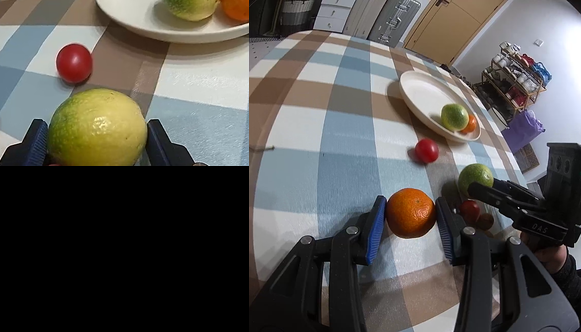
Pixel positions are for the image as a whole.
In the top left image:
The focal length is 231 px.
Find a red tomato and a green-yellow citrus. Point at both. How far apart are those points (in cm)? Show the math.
Red tomato: pixel (73, 63), depth ≈ 17.1 cm
Green-yellow citrus: pixel (98, 132), depth ≈ 9.7 cm
Difference across the image ≈ 3.6 cm
Depth difference = 17.1 − 9.7 = 7.4 cm
Total distance = √(difference across the image² + depth difference²) = √(3.6² + 7.4²) = 8.2 cm
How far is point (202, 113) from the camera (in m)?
0.13
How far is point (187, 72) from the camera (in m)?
0.15
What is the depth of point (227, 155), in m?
0.11
